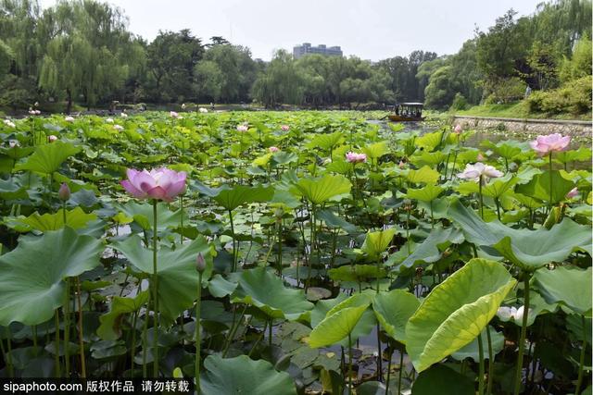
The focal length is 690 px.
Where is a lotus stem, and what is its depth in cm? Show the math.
Position in the image: (156, 290)
Endpoints: (154, 201), (156, 376)
Size in pixels = √((156 - 154)² + (376 - 201)²) = 175 px
Real size ≈ 57.9 cm
Depth = focal length × real size / size in pixels = 690 × 57.9 / 175 = 228.3 cm
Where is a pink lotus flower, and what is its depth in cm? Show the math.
Position in the image: (155, 183)
Endpoints: (120, 183), (184, 184)
Size in pixels = √((184 - 120)² + (184 - 183)²) = 64 px
Real size ≈ 21.0 cm
Depth = focal length × real size / size in pixels = 690 × 21.0 / 64 = 226.4 cm
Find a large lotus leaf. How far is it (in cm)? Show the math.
Position in the image: (523, 240)
Endpoints: (452, 217), (589, 249)
Size in pixels = √((589 - 452)² + (249 - 217)²) = 141 px
Real size ≈ 46.5 cm
Depth = focal length × real size / size in pixels = 690 × 46.5 / 141 = 227.6 cm
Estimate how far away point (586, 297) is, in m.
2.237
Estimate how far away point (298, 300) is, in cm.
236.4
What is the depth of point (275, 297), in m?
2.372
